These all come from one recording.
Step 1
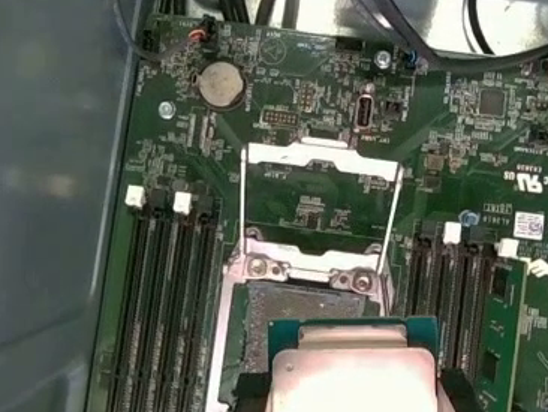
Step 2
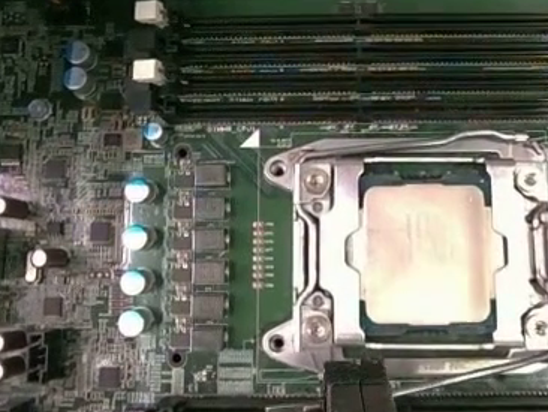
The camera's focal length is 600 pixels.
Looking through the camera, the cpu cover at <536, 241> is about 184 mm away.
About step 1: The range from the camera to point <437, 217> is 263 mm.
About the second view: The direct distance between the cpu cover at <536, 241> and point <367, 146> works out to 62 mm.
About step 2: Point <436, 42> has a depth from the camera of 197 mm.
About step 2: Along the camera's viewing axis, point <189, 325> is 196 mm out.
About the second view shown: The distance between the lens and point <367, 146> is 193 mm.
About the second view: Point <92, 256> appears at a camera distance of 201 mm.
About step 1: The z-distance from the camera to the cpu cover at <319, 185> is 268 mm.
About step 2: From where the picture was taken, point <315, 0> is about 202 mm away.
